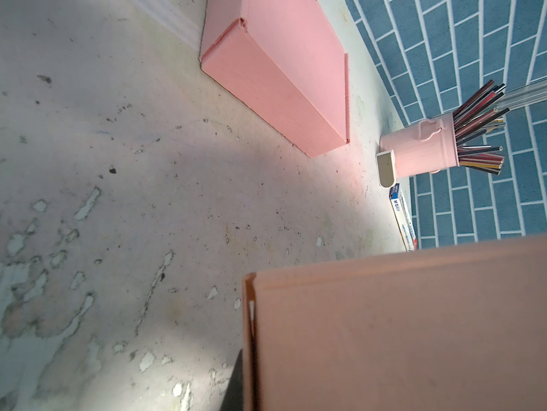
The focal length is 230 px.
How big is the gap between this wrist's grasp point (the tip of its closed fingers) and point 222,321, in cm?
6.3

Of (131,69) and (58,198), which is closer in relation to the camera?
(58,198)

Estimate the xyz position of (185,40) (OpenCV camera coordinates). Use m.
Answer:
(-0.059, -0.101, 0.156)

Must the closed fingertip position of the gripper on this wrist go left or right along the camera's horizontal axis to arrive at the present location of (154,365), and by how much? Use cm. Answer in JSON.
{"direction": "left", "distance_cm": 5.4}

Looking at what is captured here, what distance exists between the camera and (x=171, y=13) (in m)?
0.151

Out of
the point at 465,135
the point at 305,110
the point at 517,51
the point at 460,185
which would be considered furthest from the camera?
the point at 460,185

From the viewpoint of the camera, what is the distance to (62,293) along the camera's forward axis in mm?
87

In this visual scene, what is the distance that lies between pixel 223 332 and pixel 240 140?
0.131 m

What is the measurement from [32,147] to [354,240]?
33.9 cm

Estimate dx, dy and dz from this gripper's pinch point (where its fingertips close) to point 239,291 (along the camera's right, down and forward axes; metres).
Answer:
(-0.017, 0.000, 0.071)

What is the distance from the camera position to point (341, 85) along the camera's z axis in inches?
9.95

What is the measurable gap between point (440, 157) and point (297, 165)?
0.346m

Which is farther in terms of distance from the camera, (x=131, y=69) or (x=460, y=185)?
(x=460, y=185)

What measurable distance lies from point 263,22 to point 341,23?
0.328 m

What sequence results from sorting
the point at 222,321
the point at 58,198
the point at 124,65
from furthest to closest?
the point at 222,321, the point at 124,65, the point at 58,198

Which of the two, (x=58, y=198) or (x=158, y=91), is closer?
(x=58, y=198)

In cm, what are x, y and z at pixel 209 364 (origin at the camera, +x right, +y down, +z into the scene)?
(-4.0, 9.2, 13.3)

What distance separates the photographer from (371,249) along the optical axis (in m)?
0.393

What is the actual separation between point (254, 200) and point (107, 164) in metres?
0.104

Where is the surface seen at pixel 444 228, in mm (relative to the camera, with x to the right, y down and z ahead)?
(491, 66, 704)

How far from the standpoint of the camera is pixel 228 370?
0.144 metres

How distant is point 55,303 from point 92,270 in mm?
17

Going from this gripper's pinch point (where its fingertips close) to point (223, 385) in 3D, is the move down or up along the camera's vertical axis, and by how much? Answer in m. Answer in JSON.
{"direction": "down", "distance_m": 0.051}

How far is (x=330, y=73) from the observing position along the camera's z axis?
0.231 meters

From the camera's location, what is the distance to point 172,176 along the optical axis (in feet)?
0.441

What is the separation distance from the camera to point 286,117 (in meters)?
0.207

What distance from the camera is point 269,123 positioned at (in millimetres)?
213
